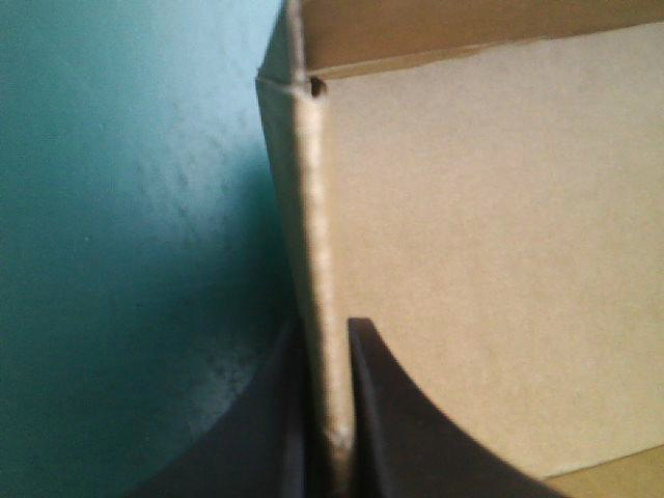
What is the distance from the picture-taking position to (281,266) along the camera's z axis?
0.748 feet

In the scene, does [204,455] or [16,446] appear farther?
[16,446]

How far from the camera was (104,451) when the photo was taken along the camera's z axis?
208 mm

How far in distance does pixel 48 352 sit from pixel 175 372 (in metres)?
0.049

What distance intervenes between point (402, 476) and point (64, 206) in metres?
0.188

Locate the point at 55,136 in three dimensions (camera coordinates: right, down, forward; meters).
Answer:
(-0.108, -0.035, 0.206)

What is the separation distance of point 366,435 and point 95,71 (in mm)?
192

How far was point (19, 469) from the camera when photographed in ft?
0.656

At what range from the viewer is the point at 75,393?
0.206 meters

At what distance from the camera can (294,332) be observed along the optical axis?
10.8cm

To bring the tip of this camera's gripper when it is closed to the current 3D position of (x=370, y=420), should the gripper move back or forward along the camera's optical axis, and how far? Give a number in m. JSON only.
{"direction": "back", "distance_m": 0.044}

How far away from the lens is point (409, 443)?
2.75 inches

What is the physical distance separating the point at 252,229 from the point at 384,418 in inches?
6.15

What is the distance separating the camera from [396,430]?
0.241ft

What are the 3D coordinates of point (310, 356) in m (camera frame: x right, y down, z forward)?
(-0.003, 0.025, 0.095)

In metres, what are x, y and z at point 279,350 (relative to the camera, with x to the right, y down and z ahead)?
(-0.009, 0.025, 0.100)

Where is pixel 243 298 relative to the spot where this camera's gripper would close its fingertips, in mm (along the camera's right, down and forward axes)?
(-38, 1, 103)

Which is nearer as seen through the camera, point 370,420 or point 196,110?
point 370,420

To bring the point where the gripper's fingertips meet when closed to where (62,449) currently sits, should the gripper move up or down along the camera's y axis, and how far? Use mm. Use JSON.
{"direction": "down", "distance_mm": 58}

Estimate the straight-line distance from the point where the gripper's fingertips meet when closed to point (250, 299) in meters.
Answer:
0.110

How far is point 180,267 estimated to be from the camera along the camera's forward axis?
0.712 ft

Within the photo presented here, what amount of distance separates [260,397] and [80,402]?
157 mm

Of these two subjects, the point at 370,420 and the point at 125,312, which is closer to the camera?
the point at 370,420

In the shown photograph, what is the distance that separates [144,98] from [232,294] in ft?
0.296

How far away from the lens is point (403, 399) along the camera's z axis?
0.082 metres
